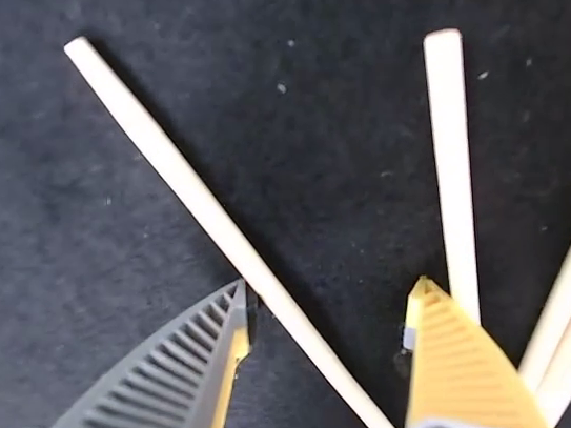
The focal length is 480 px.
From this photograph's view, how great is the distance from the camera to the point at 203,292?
0.393ft

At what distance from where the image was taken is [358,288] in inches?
4.67

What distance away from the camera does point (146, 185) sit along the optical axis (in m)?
0.102

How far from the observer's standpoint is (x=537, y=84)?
0.091 m

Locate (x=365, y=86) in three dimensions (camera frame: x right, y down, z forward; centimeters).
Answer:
(1.5, -2.4, 9.1)

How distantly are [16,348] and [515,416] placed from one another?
122 mm

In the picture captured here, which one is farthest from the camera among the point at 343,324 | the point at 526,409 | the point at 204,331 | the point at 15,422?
the point at 15,422

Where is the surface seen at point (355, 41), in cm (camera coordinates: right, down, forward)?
(1.3, -3.1, 8.7)

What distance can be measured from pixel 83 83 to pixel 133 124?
0.038ft

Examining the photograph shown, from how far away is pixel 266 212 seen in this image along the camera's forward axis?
106 millimetres

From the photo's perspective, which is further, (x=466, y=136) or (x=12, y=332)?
(x=12, y=332)

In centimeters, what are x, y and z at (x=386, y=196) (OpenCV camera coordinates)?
(2.2, -0.4, 10.4)

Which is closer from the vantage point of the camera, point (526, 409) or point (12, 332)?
point (526, 409)

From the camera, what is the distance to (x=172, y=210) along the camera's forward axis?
0.349ft

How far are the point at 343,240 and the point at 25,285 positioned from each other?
0.257 ft

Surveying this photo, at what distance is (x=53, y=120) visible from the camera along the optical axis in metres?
0.094

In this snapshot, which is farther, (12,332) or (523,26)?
(12,332)

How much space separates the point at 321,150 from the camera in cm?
9.8

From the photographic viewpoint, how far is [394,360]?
133 mm

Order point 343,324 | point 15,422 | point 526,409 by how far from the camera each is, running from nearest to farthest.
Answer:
point 526,409 < point 343,324 < point 15,422

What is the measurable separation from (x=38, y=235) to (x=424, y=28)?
9.3 cm

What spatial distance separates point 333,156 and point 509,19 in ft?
0.129

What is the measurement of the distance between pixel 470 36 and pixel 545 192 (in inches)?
1.55
